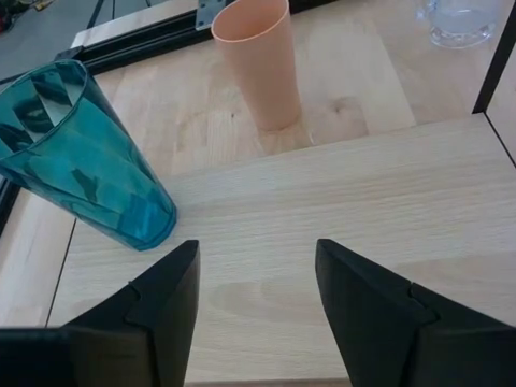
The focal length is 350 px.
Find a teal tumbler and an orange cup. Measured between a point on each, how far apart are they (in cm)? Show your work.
Teal tumbler: pixel (48, 139), depth ≈ 19.7 cm
Orange cup: pixel (252, 25), depth ≈ 36.7 cm
Gap in the image plane ≈ 19.7 cm
Depth gap = 36.7 - 19.7 = 17.0 cm
Straight-line distance = sqrt(gap in the image plane^2 + depth gap^2) = sqrt(19.7^2 + 17.0^2) = 26.0 cm
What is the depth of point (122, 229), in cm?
28.7
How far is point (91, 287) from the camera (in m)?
0.322
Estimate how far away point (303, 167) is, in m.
0.320
